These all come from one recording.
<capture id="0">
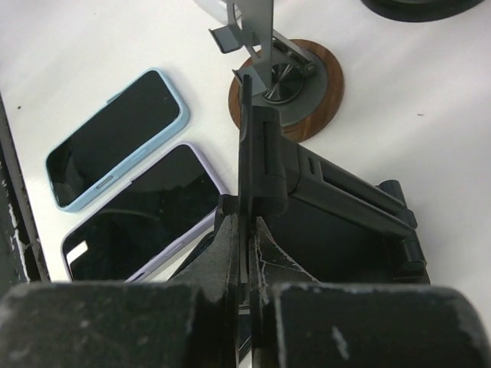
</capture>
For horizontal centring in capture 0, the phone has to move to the right.
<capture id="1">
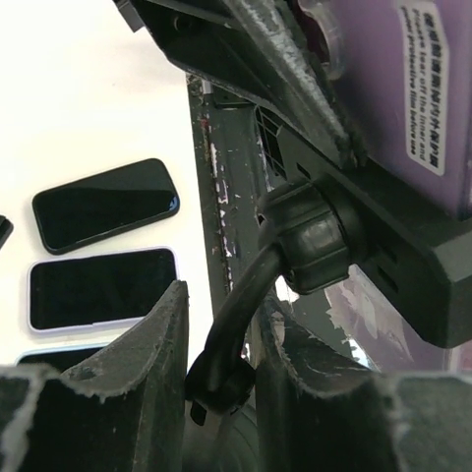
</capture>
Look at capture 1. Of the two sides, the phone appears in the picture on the left.
